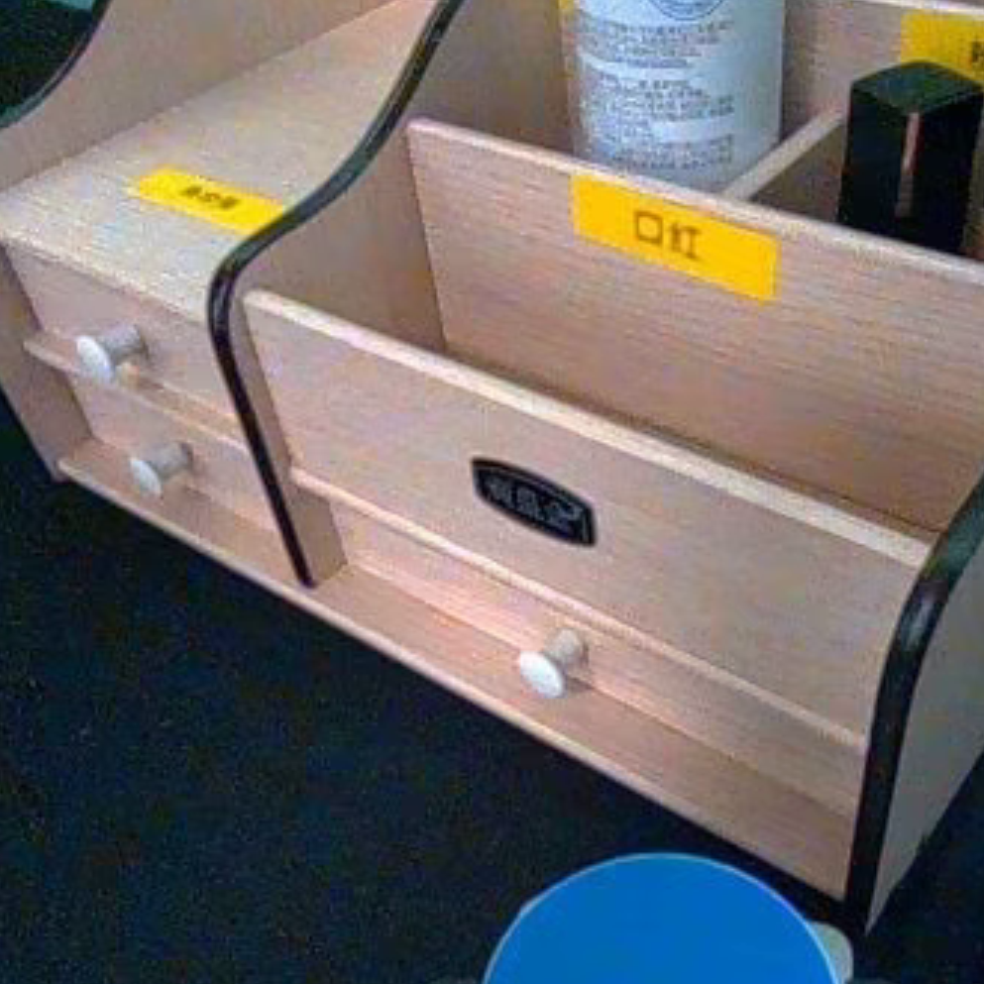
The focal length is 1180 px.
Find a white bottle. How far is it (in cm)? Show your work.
Pixel: (679, 13)
Opposite edges: (581, 63), (780, 63)
Size in pixels = 780 - 581 = 199 px
Physical size ~ 4.1 cm
Depth = focal length * physical size / size in pixels = 1180 * 4.1 / 199 = 24.3 cm
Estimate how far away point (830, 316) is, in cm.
22.9
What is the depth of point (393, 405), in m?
0.238
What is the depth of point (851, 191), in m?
0.236
